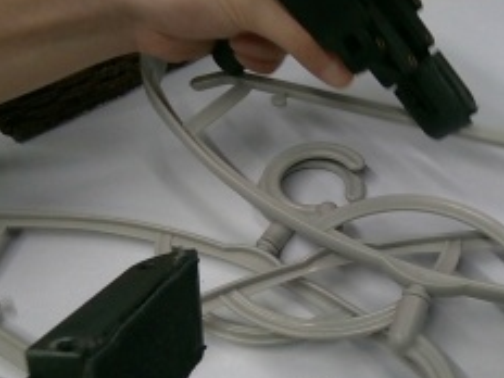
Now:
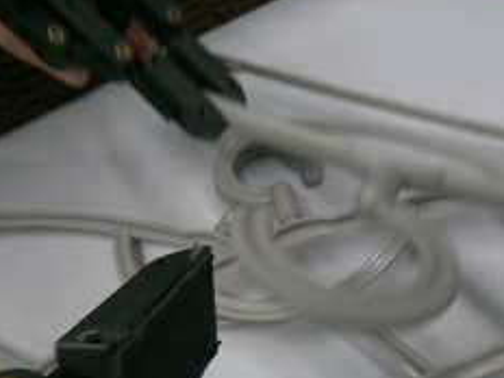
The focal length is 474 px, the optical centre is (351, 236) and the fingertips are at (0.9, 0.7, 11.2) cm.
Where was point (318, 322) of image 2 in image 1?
[359, 343]
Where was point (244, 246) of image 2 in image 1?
[284, 263]
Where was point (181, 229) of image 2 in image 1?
[222, 241]
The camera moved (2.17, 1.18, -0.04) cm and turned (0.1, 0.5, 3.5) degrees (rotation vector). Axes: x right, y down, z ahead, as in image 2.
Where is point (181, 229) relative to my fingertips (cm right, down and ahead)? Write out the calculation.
In image 1: (222, 241)
Lens distortion: small
With the camera's turn undone = (222, 241) rotated by (-0.1, -0.5, -3.5) degrees = (218, 250)
Shift in x = 218 - 181 = 37 px
Pixels from centre = 218 - 351 = -133 px
Depth = (focal length × move right - pixels from centre × move ahead) / shift = (474 × 2.17 - (-133) × (-0.04)) / 37 = (1028.58 - 5.32) / 37 = 1023.26 / 37 = 27.7 cm
Right of the camera = (x - centre x) × depth / focal length = (181 - 351) × 27.7 / 474 = -9.9 cm
Down from the camera = (y - centre y) × depth / focal length = (229 - 236) × 27.7 / 474 = -0.4 cm
Offset = (right, down, depth) - fingertips = (-9.9, -0.4, 27.7) - (0.9, 0.7, 11.2) = (-10.8, -1.1, 16.5) cm
Would closing now pinch that exact spot? no
